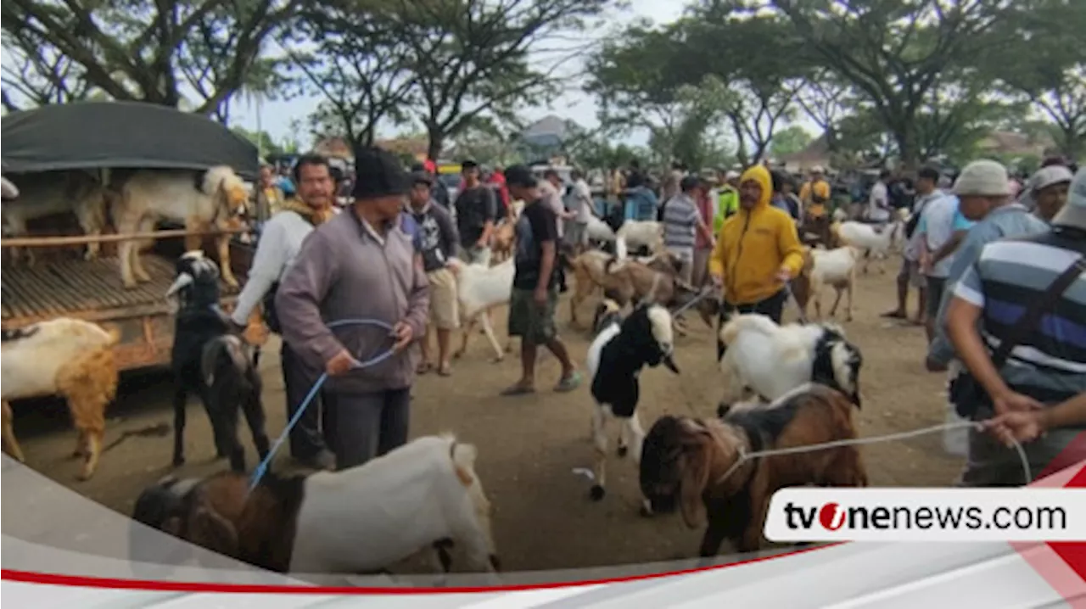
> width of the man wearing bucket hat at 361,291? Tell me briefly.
Approximately 0.57 meters.
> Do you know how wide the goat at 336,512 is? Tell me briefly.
0.33 meters, roughly.
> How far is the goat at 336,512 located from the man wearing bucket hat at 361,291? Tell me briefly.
Looks like 0.91 meters.
